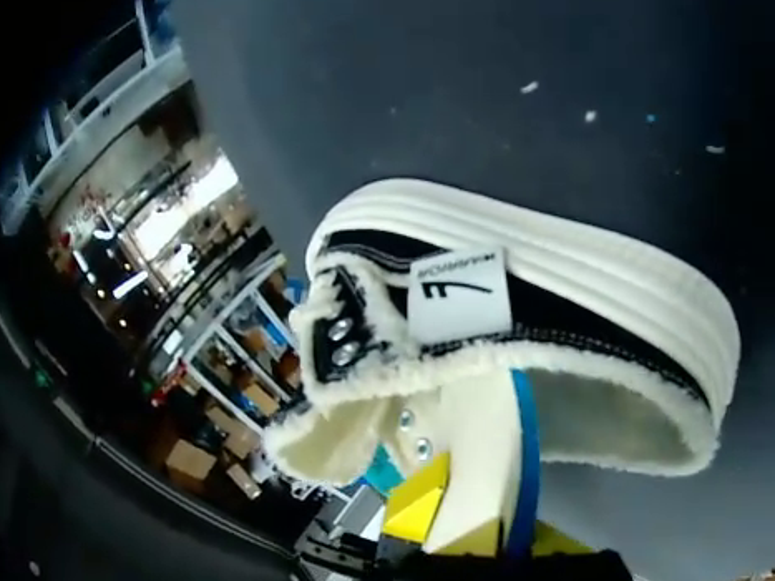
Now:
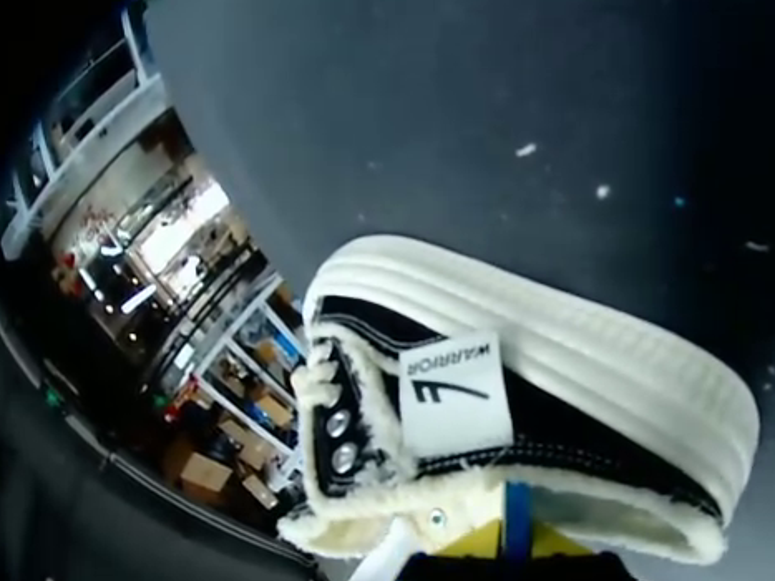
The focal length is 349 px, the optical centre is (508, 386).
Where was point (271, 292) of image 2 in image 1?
[263, 280]
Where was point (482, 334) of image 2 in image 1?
[487, 246]
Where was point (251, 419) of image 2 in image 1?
[237, 407]
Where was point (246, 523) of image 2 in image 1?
[229, 513]
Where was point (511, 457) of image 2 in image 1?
[510, 337]
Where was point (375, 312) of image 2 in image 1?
[383, 239]
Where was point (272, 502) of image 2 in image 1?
[256, 492]
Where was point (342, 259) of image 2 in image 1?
[350, 201]
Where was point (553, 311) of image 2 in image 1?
[549, 229]
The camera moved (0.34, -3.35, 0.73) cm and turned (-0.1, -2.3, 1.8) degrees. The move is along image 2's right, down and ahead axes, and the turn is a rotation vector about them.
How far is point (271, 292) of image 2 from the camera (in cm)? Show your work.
Same point in image 1: (263, 280)
Lens distortion: too large to triangulate
Estimated depth: about 224.6 cm
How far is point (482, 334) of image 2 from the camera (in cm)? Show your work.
Same point in image 1: (487, 246)
Lens distortion: too large to triangulate
Estimated depth: about 10.9 cm
